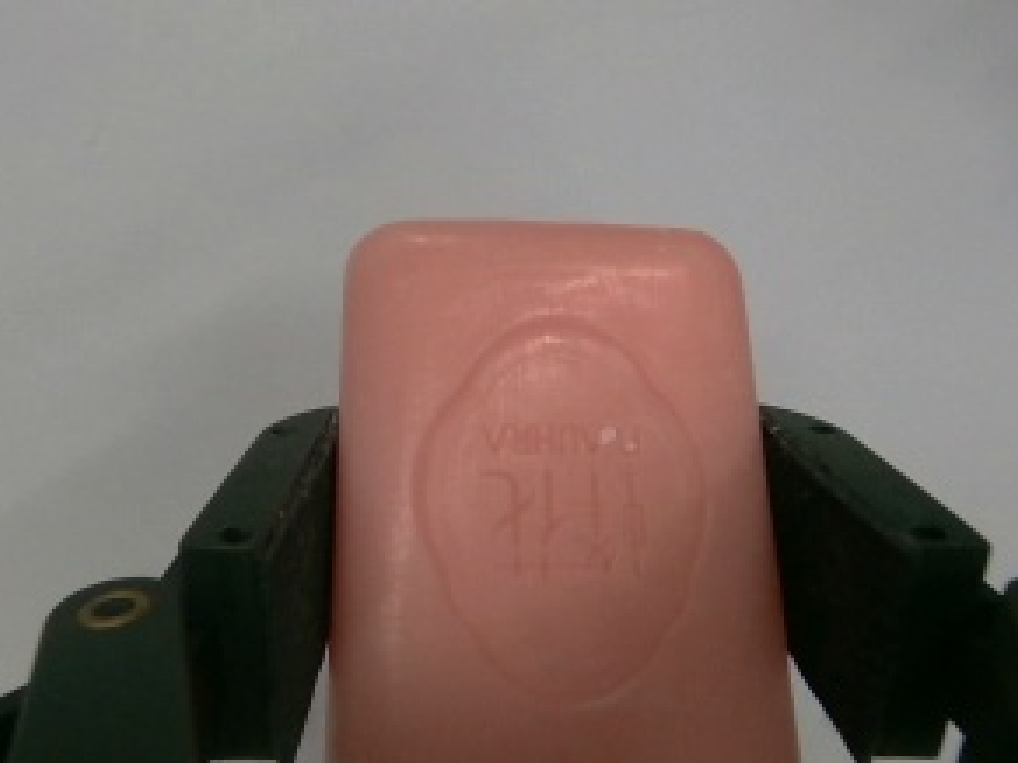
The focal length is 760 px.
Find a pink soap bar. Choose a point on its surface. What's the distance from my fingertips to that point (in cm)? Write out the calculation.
Where the fingertips would meet: pixel (530, 470), depth ~ 11.4 cm
Pink soap bar: pixel (561, 677), depth ~ 7.9 cm
Ahead = object depth - fingertip depth = 7.9 - 11.4 = -3.5 cm
Right of the fingertips ~ 0.0 cm
Down from the fingertips ~ 1.9 cm
Distance = sqrt(ahead**2 + right**2 + down**2) = sqrt((-3.5)**2 + 0.0**2 + 1.9**2) = 4.0 cm
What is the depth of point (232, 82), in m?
0.20
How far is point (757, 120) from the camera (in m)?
0.20
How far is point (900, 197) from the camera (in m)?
0.19
